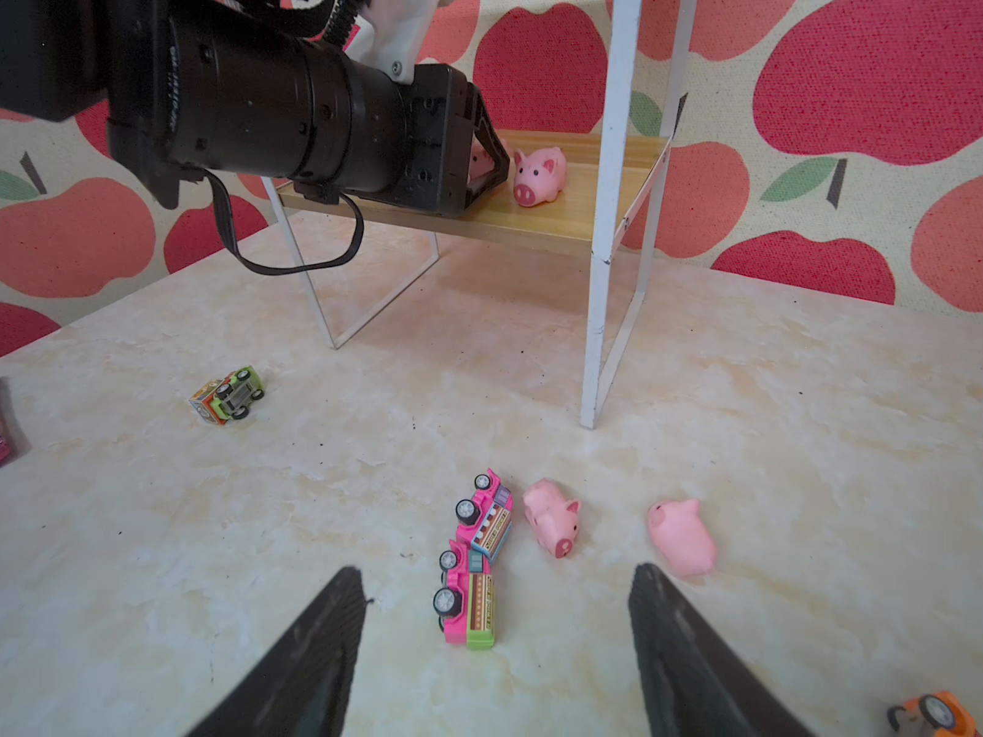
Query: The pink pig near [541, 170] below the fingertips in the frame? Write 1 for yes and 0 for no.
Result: 0.
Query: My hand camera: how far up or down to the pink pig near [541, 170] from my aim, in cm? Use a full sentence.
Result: Relative to where the jaws point in the wrist view, the pink pig near [541, 170] is 6.8 centimetres up.
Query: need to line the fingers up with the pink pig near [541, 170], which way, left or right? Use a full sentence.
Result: To reach the pink pig near [541, 170], the hand has to go right.
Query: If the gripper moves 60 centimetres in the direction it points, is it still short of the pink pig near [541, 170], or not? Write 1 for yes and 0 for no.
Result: 0
